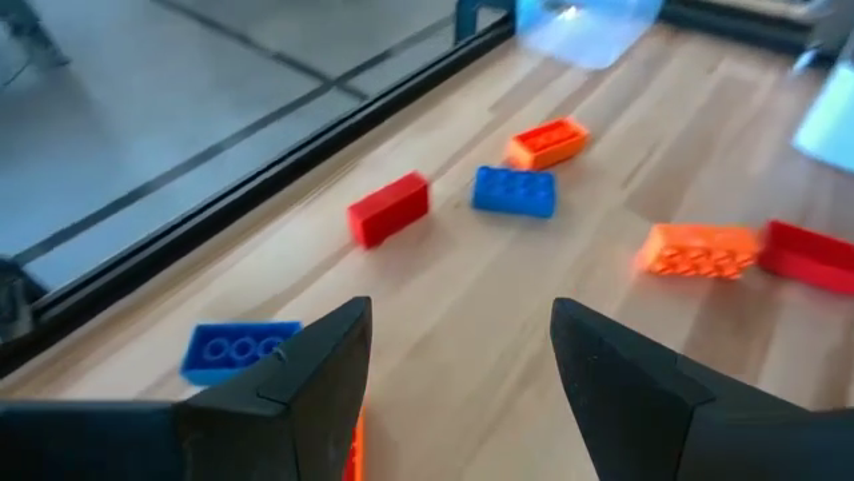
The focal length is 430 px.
<question>Seen from the camera, does reaching the red block near 395,206 from its right put the hand between the orange block near 550,144 and the red block near 395,206?</question>
<answer>yes</answer>
<question>If this image were mirrored top-to-bottom, would the orange block near 550,144 then be to the right or left of the red block near 395,206?</question>
<answer>right</answer>
